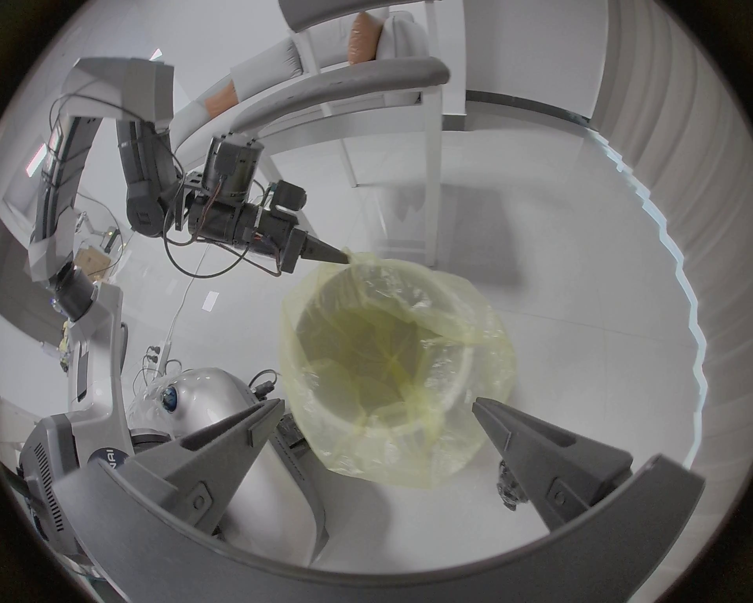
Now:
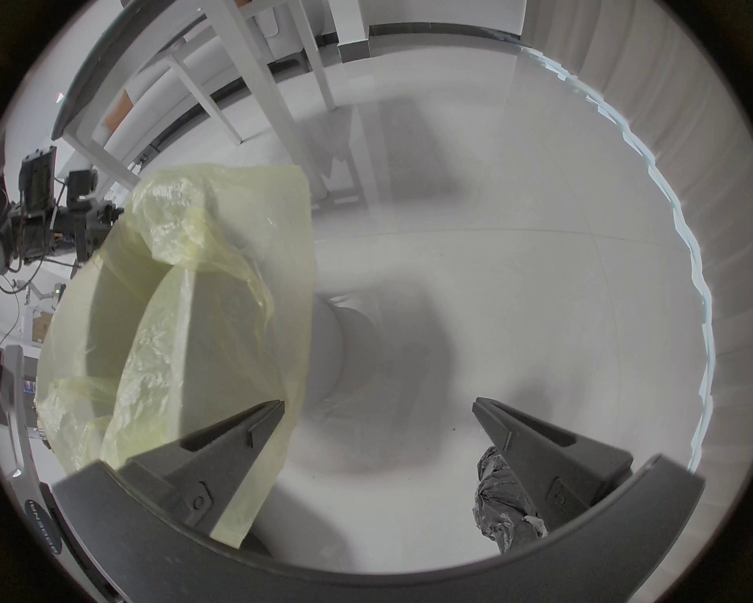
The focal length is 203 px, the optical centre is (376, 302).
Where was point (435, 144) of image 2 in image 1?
[511, 243]
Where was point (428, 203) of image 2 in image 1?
[500, 289]
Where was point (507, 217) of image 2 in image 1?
[547, 308]
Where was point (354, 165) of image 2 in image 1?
[455, 246]
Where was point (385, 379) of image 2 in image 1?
hidden
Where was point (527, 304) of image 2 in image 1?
[547, 367]
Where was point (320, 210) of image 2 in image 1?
hidden
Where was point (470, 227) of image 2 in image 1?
[523, 311]
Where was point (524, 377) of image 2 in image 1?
[537, 411]
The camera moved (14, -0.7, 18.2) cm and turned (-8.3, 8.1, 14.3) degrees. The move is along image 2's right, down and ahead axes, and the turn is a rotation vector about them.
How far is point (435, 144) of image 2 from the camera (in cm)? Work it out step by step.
Same point in image 1: (511, 243)
Lens distortion: too large to triangulate
Estimated depth ≈ 35.2 cm
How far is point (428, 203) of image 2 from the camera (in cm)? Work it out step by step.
Same point in image 1: (500, 289)
Lens distortion: too large to triangulate
Estimated depth ≈ 31.7 cm
